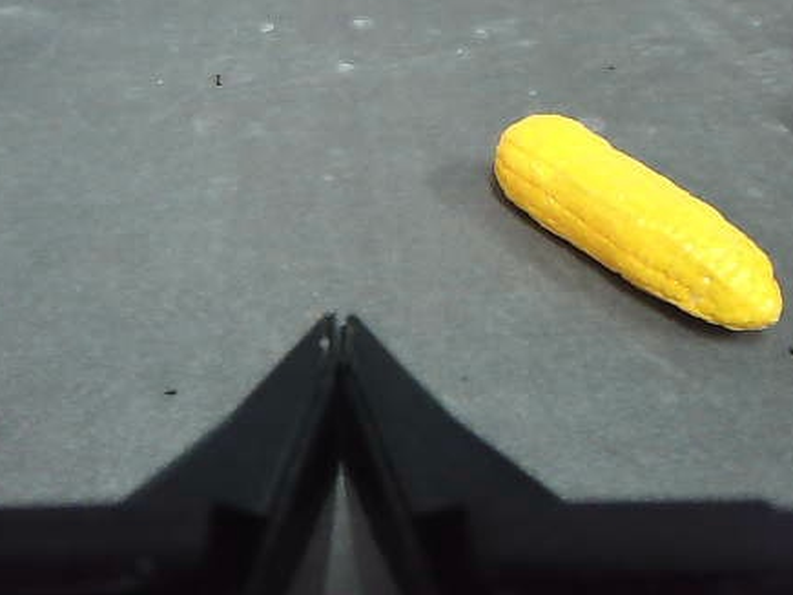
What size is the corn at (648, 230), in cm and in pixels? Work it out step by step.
Real size ≈ 13.2 cm
Endpoints: (499, 135), (781, 315)
Size in the image = √((781 − 499)² + (315 − 135)²) = 335 px
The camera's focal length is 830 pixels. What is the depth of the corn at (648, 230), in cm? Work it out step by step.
Distance from the camera = focal length × real size ÷ size in the image = 830 × 13.2 ÷ 335 = 32.7 cm
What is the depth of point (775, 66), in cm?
49.4
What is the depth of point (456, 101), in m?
0.46
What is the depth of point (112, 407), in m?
0.28
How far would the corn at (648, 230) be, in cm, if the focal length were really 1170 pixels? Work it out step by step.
Distance from the camera = focal length × real size ÷ size in the image = 1170 × 13.2 ÷ 335 = 46.1 cm
